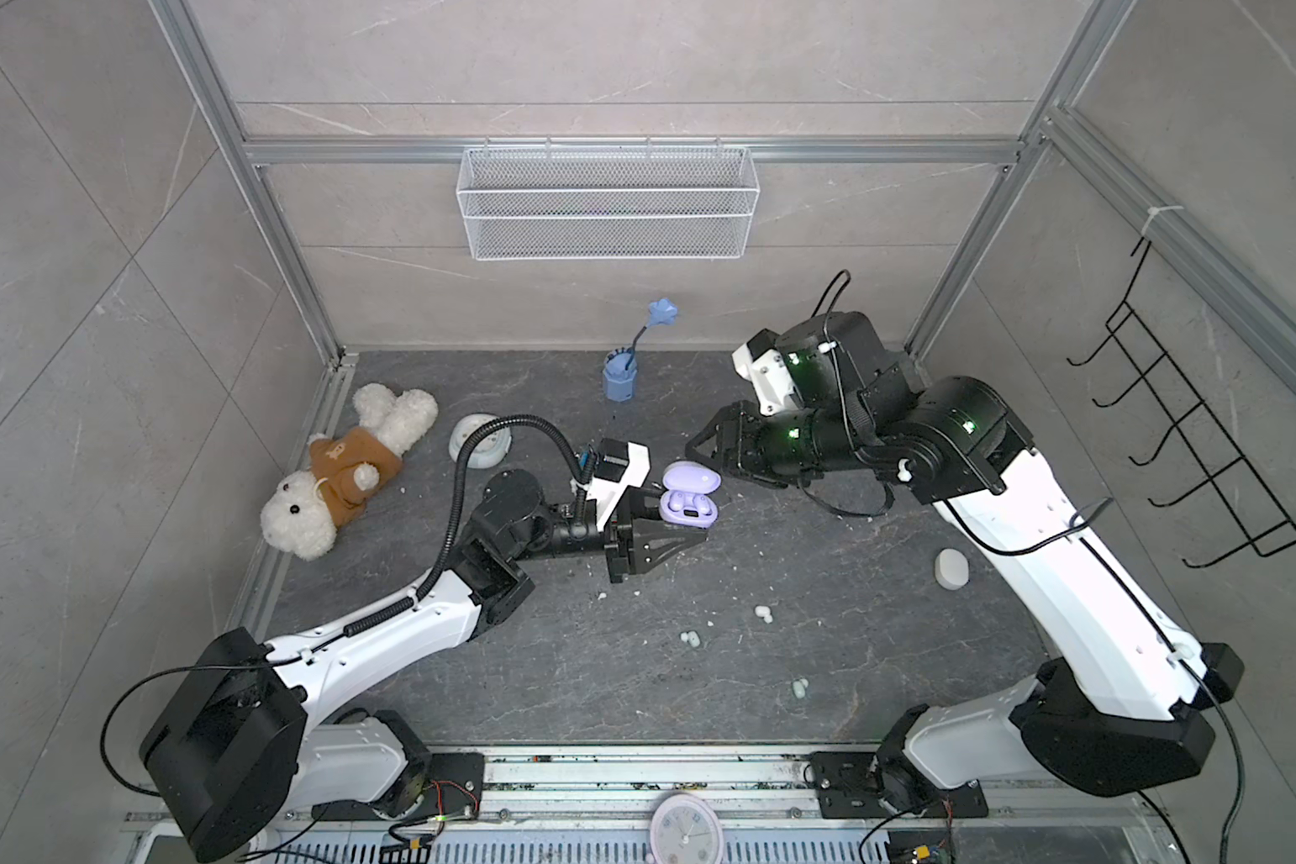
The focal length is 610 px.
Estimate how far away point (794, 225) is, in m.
1.055
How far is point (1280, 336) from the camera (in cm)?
58.2
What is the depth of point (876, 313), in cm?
121.5
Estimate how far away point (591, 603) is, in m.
0.901
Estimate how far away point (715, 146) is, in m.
0.915
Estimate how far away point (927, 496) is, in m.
0.436
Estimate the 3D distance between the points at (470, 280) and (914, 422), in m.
0.893
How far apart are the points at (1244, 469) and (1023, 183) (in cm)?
53.8
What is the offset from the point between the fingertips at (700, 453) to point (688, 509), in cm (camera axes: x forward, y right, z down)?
-2.4, -1.6, 5.5
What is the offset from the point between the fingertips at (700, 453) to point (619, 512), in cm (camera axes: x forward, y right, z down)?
-2.9, -8.6, 5.7
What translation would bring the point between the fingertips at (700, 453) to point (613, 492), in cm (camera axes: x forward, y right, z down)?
-5.9, -9.3, 3.3
